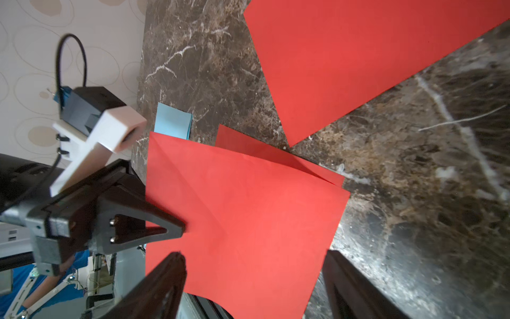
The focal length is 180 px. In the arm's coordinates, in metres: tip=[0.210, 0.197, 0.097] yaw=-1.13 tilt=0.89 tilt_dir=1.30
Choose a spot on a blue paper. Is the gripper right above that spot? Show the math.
Blue paper: at (172, 124)
Spot straight below the gripper: (322, 225)
Gap right in the picture ≈ -0.323 m
Gap up in the picture ≈ 0.139 m
Picture right, in the arm's axes = (cos(yaw), sin(yaw)) = (cos(-1.13), sin(-1.13)) = (0.427, -0.904)
Picture up, in the arm's axes = (-sin(yaw), cos(yaw)) = (0.904, 0.427)
Move = gap right × picture right + gap up × picture up = -0.323 × (0.427, -0.904) + 0.139 × (0.904, 0.427) = (-0.012, 0.351) m
Target = tip + move = (0.210, 0.197) + (-0.012, 0.351) = (0.198, 0.548) m
Distance to move = √((-0.012)² + 0.351²) = 0.351 m
Lined up (within 0.02 m)? 0.351 ≥ 0.02, so no
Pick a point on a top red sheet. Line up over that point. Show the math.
Top red sheet: at (337, 50)
Spot straight below the gripper: (322, 225)
Gap right in the picture ≈ 0.017 m
Gap up in the picture ≈ 0.144 m
Picture right, in the arm's axes = (cos(yaw), sin(yaw)) = (cos(-1.13), sin(-1.13)) = (0.427, -0.904)
Picture up, in the arm's axes = (-sin(yaw), cos(yaw)) = (0.904, 0.427)
Move = gap right × picture right + gap up × picture up = 0.017 × (0.427, -0.904) + 0.144 × (0.904, 0.427) = (0.137, 0.046) m
Target = tip + move = (0.210, 0.197) + (0.137, 0.046) = (0.347, 0.243) m
Distance to move = √(0.137² + 0.046²) = 0.145 m
Already lined up (within 0.02 m)? 0.145 ≥ 0.02, so no
